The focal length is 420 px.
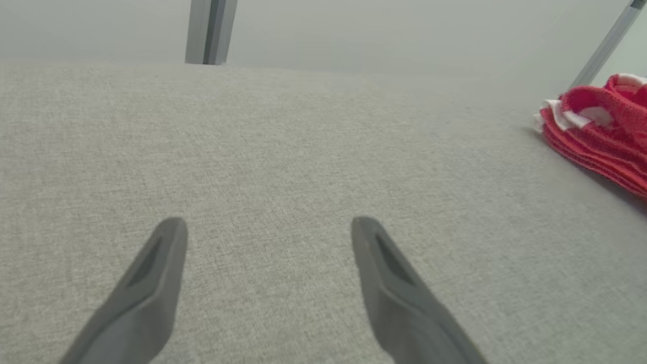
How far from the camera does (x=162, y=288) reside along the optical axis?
0.081m

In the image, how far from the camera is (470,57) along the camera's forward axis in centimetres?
89.0

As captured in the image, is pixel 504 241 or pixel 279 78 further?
pixel 279 78

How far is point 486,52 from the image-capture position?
906 millimetres

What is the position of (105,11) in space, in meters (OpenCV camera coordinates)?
(-0.277, -0.217, 0.494)

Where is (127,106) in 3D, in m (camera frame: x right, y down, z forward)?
(-0.117, -0.045, 0.235)

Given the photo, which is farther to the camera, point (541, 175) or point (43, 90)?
point (541, 175)

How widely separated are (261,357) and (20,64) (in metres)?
0.250

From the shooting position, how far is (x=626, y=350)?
20.4cm

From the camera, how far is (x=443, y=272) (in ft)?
0.658

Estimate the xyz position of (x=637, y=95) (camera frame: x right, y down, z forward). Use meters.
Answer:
(0.242, -0.068, 0.345)

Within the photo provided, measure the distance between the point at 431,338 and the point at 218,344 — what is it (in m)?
0.088

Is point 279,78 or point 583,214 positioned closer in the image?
point 583,214

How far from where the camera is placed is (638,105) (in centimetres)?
33.9

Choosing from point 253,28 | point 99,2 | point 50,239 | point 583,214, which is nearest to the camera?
point 50,239

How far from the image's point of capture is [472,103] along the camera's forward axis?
0.425m

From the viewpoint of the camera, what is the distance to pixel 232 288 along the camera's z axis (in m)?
0.155

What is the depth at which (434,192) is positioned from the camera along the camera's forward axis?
25.2 cm

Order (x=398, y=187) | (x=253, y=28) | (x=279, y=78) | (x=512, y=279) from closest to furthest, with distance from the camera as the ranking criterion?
(x=512, y=279) → (x=398, y=187) → (x=279, y=78) → (x=253, y=28)

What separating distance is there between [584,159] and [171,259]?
35.2cm

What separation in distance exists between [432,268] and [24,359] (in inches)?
6.38

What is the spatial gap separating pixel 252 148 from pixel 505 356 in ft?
0.504

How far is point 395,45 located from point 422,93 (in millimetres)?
411
